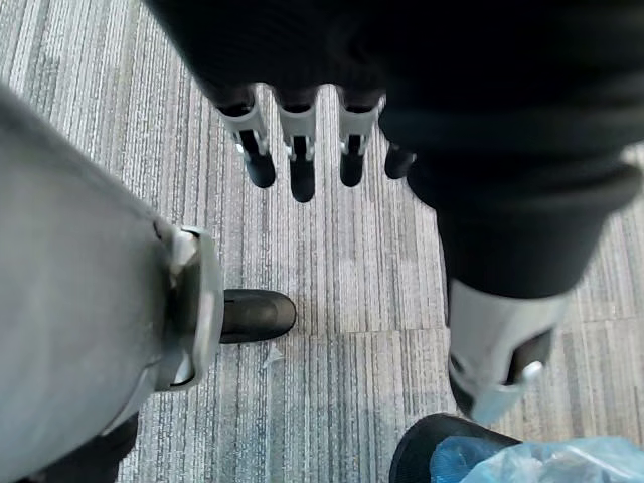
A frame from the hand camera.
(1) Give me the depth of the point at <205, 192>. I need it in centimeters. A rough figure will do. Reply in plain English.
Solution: From the viewpoint of this photo, the point at <205, 192> is 40 centimeters away.
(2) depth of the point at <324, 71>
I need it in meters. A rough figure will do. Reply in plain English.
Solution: From the viewpoint of this photo, the point at <324, 71> is 0.07 meters away.
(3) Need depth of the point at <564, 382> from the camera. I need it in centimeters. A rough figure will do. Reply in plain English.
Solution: Relative to the camera, the point at <564, 382> sits at a depth of 52 centimeters.
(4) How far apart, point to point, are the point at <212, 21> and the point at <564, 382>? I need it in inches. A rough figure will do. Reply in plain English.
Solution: The point at <212, 21> and the point at <564, 382> are 27 inches apart.
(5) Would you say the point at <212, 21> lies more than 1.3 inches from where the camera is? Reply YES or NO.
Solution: YES
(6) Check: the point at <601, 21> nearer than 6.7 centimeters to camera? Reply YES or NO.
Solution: YES
